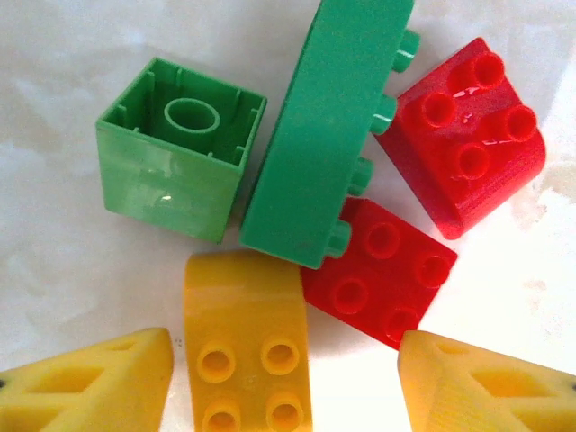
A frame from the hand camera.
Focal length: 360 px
<question>Would the long green brick near (328, 127) have to shift left in the image to move horizontally toward the upturned green cube near (181, 149)?</question>
<answer>yes</answer>
<question>Someone told to hand over the left one of the upturned green cube near (181, 149) and the long green brick near (328, 127), as seen in this photo, gives the upturned green cube near (181, 149). Was that wrong?</question>
<answer>no</answer>
<question>If y grows downward from the top of the photo, does the upturned green cube near (181, 149) have a bigger y than the yellow brick near (247, 332)?</question>
<answer>no</answer>
